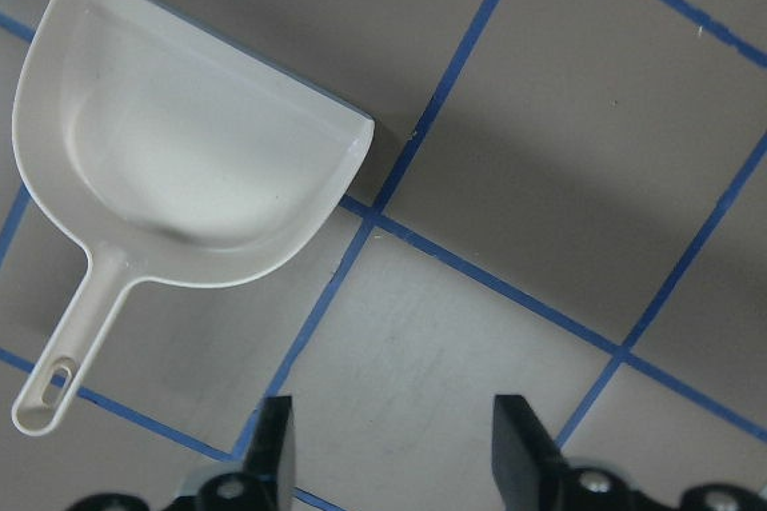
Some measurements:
1. How far away along the pointing direction is the dustpan handle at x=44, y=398 from the gripper fingertips? In cm, please. Digits only.
28.1
2. sideways move needed to align with the dustpan handle? In cm, please.
24.6 left
